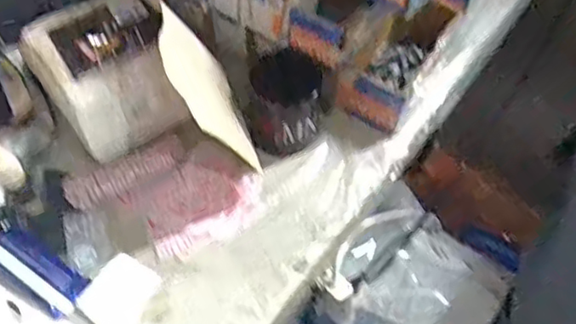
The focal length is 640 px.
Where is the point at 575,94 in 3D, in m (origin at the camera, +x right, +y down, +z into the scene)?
(0.551, -0.129, 1.240)

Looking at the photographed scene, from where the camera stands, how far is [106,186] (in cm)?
70.0

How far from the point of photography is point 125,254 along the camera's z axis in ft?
2.22

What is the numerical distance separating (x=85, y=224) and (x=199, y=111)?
19.7 cm

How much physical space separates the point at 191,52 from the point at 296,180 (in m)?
0.20

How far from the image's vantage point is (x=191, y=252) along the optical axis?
0.68m

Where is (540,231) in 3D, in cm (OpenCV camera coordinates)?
(55.5, 15.3, 141.8)

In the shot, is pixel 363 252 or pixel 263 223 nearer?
pixel 263 223

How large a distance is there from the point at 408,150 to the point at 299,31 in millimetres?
194

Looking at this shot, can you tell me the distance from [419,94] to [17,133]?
48.0 cm

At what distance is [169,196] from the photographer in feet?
2.33

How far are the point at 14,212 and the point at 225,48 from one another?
1.072 feet

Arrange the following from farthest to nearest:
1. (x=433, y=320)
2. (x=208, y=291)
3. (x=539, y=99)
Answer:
(x=539, y=99) → (x=433, y=320) → (x=208, y=291)

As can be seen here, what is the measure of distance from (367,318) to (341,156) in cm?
22.1

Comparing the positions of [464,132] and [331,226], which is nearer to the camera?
[331,226]

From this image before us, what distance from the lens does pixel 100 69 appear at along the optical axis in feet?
2.15

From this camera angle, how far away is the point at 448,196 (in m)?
1.57

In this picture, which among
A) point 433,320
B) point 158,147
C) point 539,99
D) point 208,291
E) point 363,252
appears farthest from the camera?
point 539,99

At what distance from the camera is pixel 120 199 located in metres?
0.70

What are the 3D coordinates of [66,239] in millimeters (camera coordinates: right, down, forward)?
(-233, 81, 670)

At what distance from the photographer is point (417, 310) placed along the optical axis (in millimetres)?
829

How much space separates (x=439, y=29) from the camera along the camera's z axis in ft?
2.57
